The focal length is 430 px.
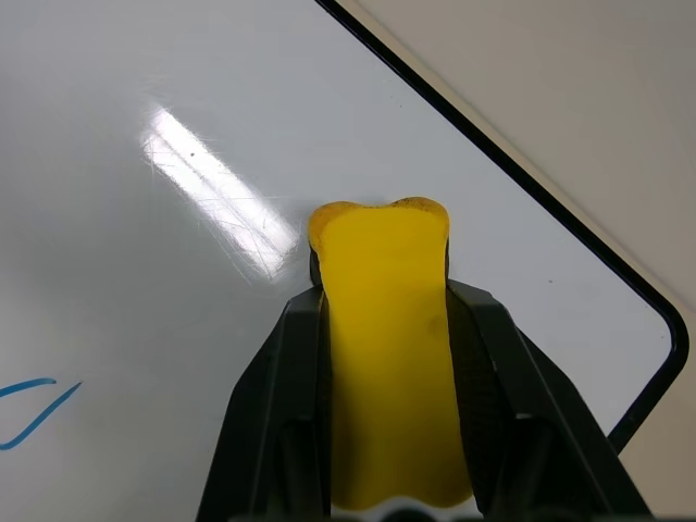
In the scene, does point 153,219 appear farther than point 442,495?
Yes

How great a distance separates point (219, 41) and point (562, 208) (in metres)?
0.119

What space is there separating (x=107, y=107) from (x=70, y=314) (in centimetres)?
6.2

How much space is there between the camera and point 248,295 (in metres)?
0.123

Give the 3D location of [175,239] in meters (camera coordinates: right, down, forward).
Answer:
(-0.048, -0.006, 0.123)

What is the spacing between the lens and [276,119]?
132 mm

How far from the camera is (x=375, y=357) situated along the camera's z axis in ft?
0.288

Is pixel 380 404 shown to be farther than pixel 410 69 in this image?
No

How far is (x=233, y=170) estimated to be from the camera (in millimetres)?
128

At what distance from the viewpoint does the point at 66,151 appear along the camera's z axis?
0.125 meters

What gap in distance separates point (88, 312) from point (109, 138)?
2.03 inches

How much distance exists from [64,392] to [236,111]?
0.093 metres

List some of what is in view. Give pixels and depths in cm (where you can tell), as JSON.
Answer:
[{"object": "whiteboard", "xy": [163, 327]}, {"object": "eraser", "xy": [386, 370], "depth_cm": 8.7}]

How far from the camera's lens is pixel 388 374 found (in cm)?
8.7

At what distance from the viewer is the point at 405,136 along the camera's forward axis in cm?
13.2

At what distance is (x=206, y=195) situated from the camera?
12.7cm

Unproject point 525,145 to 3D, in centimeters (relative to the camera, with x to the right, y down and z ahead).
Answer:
(5.8, -3.7, 13.6)

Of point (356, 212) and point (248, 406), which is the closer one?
point (248, 406)
